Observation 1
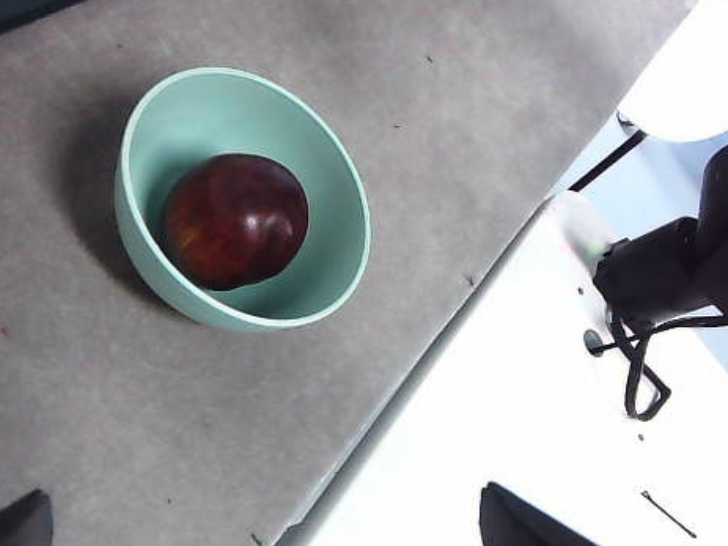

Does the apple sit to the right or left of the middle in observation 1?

left

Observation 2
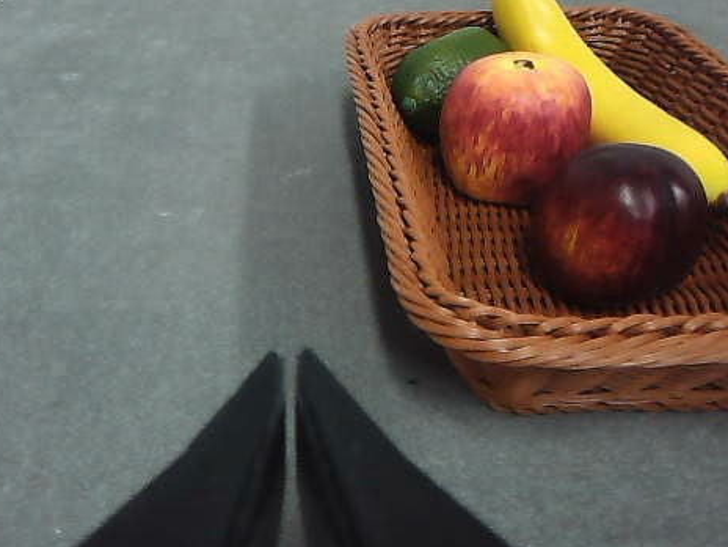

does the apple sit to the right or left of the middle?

right

